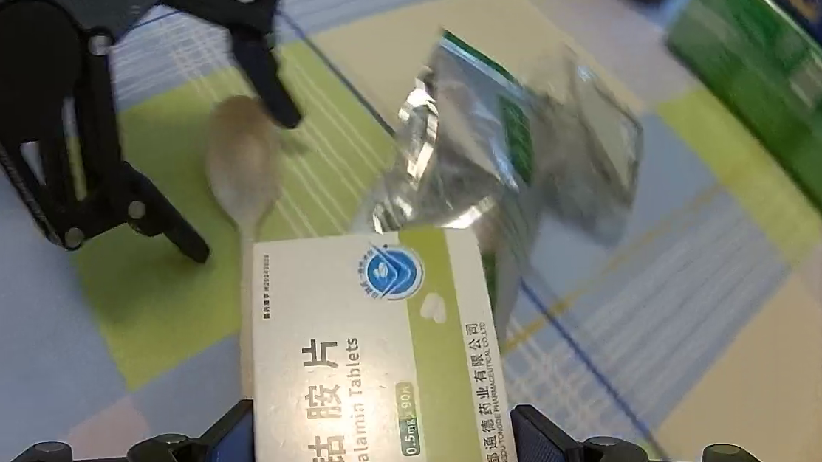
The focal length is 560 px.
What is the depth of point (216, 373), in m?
0.20
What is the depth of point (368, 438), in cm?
12.1
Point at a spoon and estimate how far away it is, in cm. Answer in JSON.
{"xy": [239, 161], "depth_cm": 23.5}
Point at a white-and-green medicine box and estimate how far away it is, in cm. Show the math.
Pixel: (374, 361)
Edge pixels: (255, 418), (507, 397)
Size in the image = sqrt((507 - 255)^2 + (418 - 397)^2) = 253 px
Physical size ≈ 5.9 cm
Distance from the camera = focal length * physical size / size in the image = 560 * 5.9 / 253 = 13.1 cm
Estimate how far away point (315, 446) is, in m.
0.12
